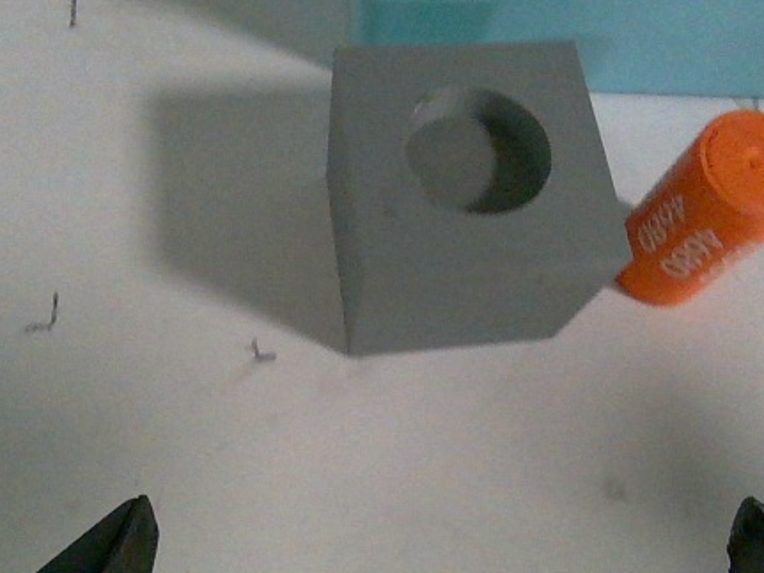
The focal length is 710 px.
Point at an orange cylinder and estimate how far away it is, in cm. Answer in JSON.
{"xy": [748, 172], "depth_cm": 24.4}
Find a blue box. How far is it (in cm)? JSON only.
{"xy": [674, 7], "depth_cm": 28.9}
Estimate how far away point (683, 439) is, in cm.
29.3
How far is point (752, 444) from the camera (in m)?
0.295
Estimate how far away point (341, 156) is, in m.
0.249
